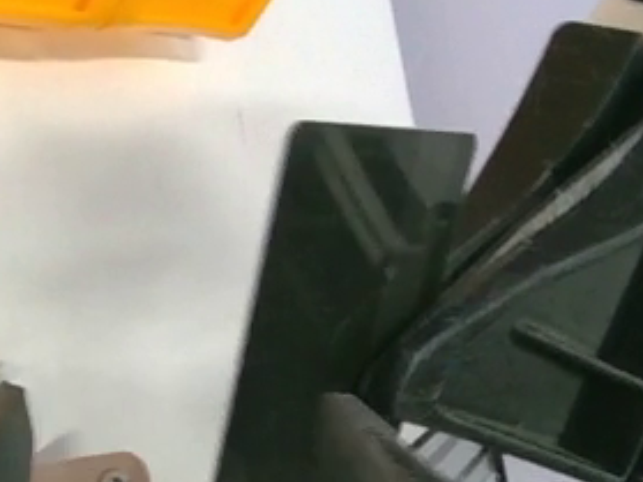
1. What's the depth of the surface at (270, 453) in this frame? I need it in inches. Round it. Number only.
6
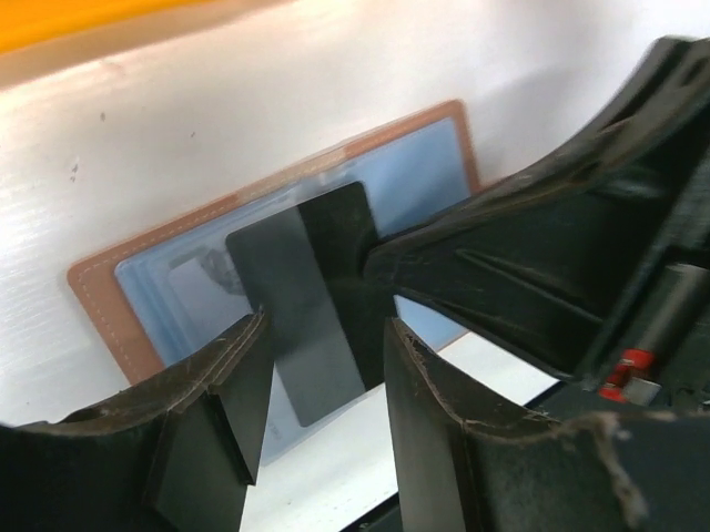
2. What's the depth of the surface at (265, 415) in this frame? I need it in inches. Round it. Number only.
5
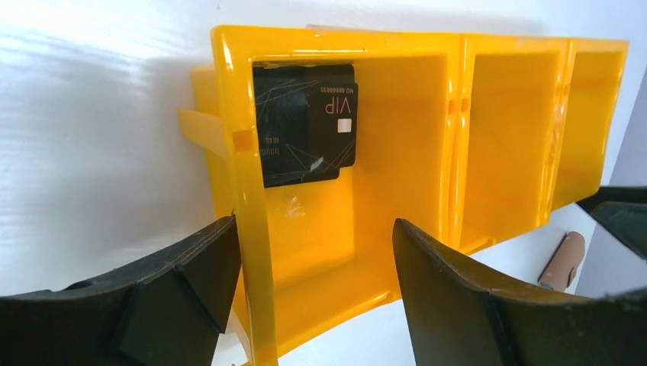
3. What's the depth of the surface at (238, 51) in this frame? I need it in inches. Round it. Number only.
4
